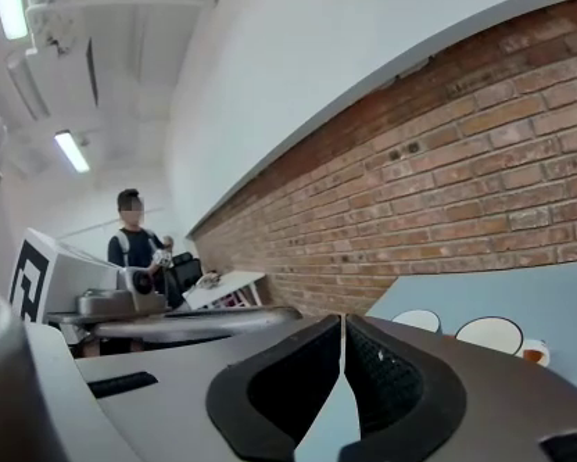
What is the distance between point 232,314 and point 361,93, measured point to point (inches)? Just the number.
27
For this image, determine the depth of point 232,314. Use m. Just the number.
0.11
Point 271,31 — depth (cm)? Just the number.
69
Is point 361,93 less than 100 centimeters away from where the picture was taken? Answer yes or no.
yes
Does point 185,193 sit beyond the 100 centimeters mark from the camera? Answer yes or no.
yes
